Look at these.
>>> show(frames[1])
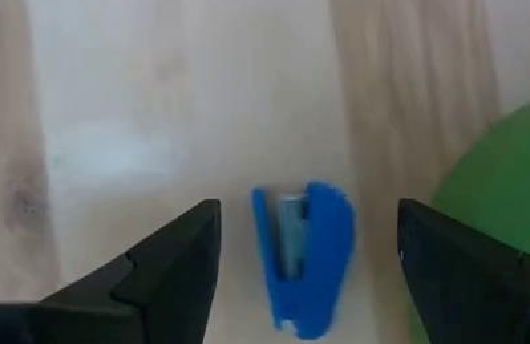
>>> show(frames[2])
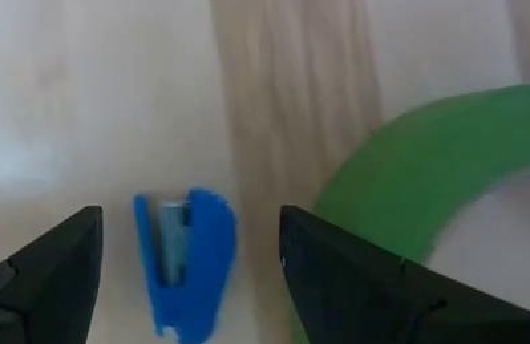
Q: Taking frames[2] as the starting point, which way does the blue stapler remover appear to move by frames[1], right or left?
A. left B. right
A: B
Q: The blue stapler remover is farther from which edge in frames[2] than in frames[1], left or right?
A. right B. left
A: A
